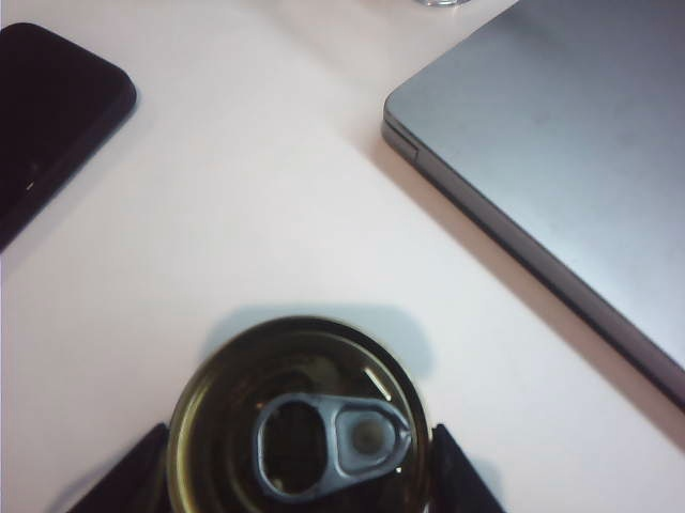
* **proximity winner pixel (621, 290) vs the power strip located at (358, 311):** Not in view.
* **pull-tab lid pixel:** (300, 428)
